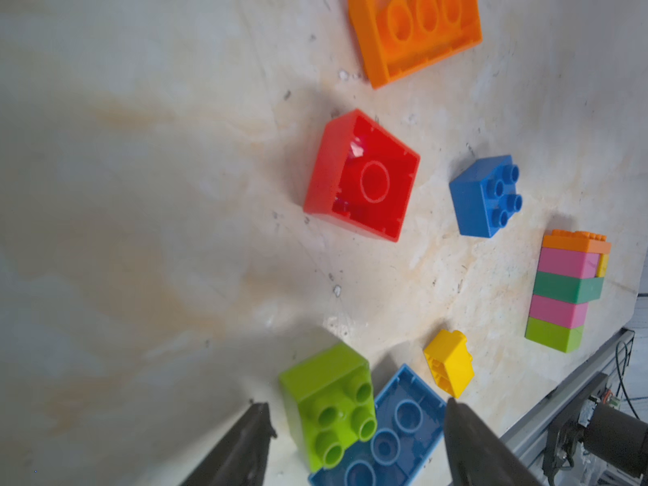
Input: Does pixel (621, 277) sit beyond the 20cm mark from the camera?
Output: Yep.
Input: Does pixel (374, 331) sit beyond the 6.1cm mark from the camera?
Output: Yep.
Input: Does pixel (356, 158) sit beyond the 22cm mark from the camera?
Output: Nope.
